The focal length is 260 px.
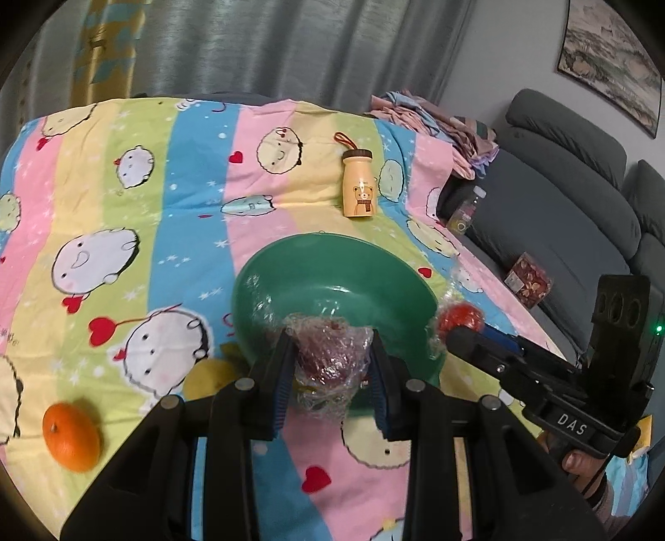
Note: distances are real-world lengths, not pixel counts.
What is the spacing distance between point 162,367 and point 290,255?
7.33 inches

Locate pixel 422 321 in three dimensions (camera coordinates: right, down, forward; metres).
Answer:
(0.100, 0.055, 0.272)

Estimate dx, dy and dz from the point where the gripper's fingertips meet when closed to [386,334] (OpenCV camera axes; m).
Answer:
(0.065, 0.042, 0.174)

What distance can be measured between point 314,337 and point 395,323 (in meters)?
0.225

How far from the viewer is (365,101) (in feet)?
3.061

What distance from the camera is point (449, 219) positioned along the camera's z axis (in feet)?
2.402

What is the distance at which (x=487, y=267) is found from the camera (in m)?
0.624

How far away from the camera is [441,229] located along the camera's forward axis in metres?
0.679

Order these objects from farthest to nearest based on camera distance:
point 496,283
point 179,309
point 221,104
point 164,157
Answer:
point 496,283 > point 221,104 > point 164,157 > point 179,309

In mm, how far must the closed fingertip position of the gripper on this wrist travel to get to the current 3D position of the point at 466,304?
90

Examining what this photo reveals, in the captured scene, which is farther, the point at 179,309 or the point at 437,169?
the point at 437,169

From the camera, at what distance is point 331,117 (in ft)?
1.600

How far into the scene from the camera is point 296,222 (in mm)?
449

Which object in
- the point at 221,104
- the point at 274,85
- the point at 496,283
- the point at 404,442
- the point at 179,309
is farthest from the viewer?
the point at 274,85

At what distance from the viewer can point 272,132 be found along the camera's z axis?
1.347 feet

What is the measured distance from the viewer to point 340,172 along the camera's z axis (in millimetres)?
515

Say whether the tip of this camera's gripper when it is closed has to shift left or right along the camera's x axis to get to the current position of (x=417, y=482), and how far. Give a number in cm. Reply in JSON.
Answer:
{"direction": "right", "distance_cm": 2.0}

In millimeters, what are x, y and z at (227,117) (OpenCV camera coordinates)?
(-200, -290, 386)

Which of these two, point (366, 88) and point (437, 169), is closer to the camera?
point (437, 169)

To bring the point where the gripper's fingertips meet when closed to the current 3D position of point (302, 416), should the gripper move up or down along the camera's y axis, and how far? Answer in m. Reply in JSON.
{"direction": "down", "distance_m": 0.099}

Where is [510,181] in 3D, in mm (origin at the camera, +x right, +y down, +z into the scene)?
(573, -293, 642)

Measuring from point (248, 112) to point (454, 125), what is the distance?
60.2 centimetres

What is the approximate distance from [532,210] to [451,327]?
727mm

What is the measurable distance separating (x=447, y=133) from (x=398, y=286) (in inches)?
22.96

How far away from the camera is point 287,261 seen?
28.4 cm

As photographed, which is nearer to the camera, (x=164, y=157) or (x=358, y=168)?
(x=164, y=157)

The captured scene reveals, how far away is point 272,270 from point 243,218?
0.199 meters
